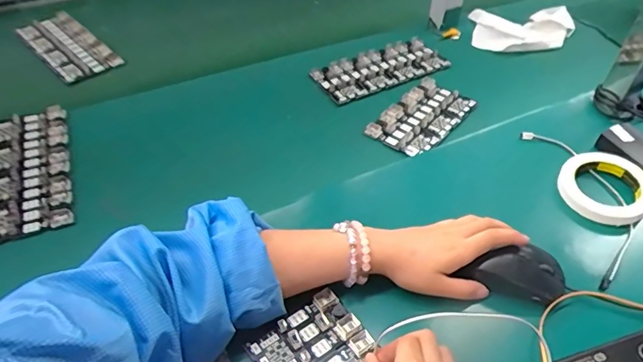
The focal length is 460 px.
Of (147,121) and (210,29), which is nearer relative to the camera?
(147,121)

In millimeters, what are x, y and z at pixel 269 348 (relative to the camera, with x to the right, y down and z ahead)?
(-46, 152, 419)

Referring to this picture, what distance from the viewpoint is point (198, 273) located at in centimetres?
40.8

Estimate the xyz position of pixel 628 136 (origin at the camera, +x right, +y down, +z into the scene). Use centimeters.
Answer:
(40.2, -5.8, 58.6)

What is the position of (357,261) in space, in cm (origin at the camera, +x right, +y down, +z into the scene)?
(3.4, 7.7, 43.8)

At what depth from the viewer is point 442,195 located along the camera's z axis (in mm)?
649

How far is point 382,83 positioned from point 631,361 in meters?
0.514

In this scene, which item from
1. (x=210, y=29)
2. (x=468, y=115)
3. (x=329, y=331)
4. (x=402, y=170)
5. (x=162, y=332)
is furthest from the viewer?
(x=210, y=29)

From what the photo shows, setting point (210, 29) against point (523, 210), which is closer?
point (523, 210)

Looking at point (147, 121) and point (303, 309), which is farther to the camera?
point (147, 121)

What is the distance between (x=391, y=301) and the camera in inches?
17.95

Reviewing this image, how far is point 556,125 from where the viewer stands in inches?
25.47

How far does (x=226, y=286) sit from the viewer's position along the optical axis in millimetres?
401

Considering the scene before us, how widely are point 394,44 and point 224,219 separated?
0.523 metres

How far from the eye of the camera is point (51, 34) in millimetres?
855

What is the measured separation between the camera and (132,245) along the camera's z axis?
40.4cm

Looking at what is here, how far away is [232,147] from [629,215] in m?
0.546

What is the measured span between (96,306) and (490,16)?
2.796 ft

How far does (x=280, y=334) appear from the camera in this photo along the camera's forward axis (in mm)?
429

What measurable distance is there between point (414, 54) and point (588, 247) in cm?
42.2

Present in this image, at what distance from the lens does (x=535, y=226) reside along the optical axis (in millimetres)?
658

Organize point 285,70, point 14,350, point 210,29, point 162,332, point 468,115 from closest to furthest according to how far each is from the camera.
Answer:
point 14,350
point 162,332
point 468,115
point 285,70
point 210,29

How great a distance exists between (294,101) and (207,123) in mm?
141
